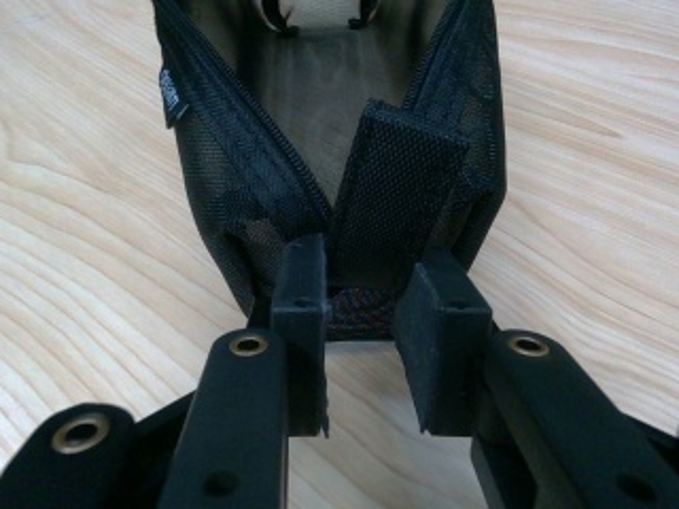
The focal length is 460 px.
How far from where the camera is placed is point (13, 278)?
0.539ft

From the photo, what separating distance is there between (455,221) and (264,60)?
18.1 centimetres

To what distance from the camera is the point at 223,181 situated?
9.2cm

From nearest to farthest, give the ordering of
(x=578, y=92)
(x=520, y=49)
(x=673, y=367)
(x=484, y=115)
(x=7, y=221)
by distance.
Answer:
(x=484, y=115) < (x=673, y=367) < (x=7, y=221) < (x=578, y=92) < (x=520, y=49)

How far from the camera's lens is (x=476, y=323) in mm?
74

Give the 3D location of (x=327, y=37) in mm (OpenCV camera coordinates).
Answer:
(-7, -119, 252)

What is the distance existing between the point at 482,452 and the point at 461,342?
0.02 m

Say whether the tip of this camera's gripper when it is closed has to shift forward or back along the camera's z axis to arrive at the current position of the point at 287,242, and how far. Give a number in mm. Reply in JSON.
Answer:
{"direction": "back", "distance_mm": 21}

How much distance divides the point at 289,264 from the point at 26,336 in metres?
0.12

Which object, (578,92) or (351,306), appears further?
(578,92)

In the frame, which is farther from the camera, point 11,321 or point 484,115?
point 11,321

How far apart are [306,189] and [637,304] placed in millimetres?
121

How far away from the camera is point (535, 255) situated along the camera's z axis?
0.16m

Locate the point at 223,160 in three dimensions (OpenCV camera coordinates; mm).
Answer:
(-23, -19, 92)

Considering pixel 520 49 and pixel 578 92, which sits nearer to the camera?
pixel 578 92

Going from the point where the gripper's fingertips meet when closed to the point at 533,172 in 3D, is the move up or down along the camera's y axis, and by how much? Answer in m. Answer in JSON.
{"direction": "up", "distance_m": 0.039}

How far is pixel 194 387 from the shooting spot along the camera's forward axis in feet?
0.45

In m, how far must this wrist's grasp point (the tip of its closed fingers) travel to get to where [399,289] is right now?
0.02

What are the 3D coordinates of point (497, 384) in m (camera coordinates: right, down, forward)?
(0.023, 0.019, 0.068)

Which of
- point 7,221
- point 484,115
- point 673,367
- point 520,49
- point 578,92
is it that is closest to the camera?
point 484,115

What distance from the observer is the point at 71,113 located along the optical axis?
0.735 ft

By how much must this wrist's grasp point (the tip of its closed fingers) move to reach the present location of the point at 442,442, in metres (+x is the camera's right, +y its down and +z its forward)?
(0.025, 0.045, 0.014)

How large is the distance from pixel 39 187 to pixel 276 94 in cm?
11.5

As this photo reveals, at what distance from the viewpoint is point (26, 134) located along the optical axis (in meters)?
0.22

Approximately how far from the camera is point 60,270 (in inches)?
6.53

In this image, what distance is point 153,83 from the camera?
0.24 meters
